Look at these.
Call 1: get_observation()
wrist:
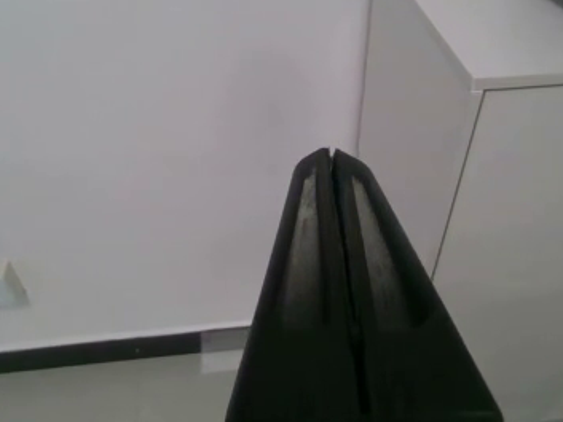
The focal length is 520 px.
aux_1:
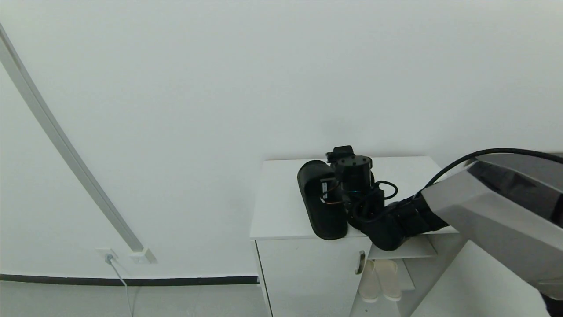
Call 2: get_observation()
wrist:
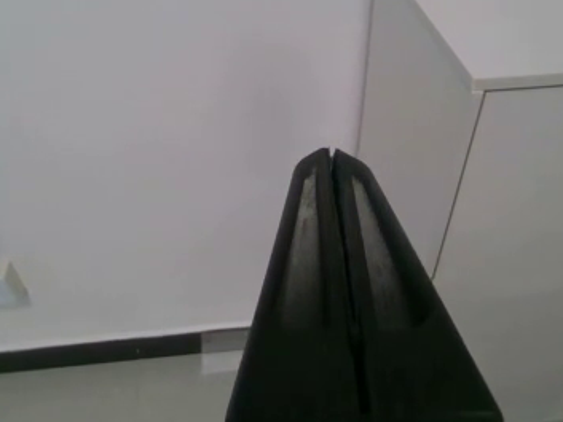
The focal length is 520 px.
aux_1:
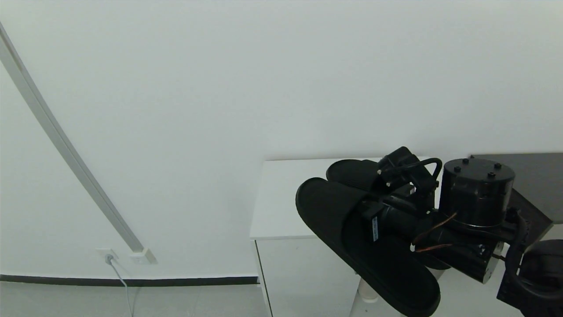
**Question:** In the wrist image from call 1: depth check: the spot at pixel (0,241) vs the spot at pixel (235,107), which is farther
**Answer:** Seen from the camera, of the spot at pixel (0,241) and the spot at pixel (235,107) the further one is the spot at pixel (0,241).

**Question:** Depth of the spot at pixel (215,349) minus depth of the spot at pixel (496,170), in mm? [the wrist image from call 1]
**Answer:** The distance from the camera to the spot at pixel (215,349) exceeds that to the spot at pixel (496,170) by 655 mm.

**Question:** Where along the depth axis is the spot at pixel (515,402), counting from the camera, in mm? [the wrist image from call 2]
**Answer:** Looking through the camera, the spot at pixel (515,402) is about 746 mm away.

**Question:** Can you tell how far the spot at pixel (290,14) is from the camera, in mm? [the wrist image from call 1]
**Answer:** The camera depth at the spot at pixel (290,14) is 590 mm.

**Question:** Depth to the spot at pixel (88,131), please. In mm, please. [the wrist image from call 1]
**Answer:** The camera sees the spot at pixel (88,131) at a depth of 668 mm.

